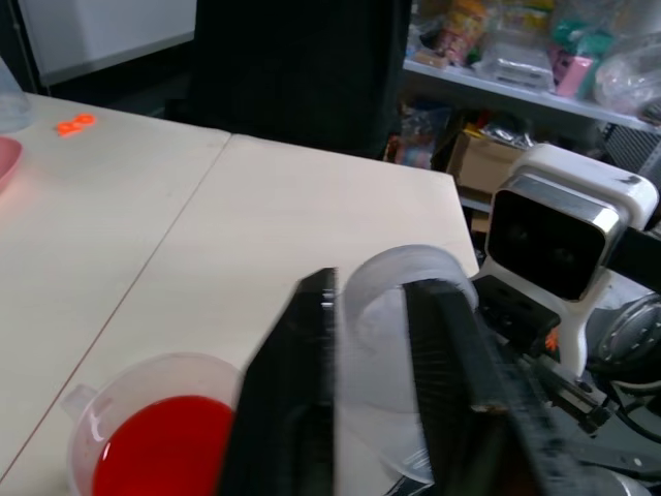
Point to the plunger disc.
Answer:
[399,311]

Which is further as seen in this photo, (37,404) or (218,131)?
(218,131)

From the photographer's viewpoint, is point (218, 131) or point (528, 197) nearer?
point (528, 197)

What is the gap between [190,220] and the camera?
0.506 meters

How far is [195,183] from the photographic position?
57.3cm

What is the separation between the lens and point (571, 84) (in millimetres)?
1335

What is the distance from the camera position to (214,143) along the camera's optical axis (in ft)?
2.247

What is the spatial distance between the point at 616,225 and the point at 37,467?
360mm

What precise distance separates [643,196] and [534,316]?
0.211ft

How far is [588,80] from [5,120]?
61.11 inches

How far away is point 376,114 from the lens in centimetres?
76.2

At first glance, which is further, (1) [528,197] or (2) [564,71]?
(2) [564,71]

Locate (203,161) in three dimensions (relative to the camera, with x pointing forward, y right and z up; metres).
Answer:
(0.626, -0.195, 0.133)

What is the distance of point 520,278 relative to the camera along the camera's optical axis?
0.570 feet

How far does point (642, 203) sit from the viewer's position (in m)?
0.123

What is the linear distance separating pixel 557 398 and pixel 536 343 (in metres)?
0.022

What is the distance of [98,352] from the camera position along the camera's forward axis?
1.136 feet

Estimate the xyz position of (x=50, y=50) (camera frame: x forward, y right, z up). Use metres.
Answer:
(0.922, -0.644, 0.454)
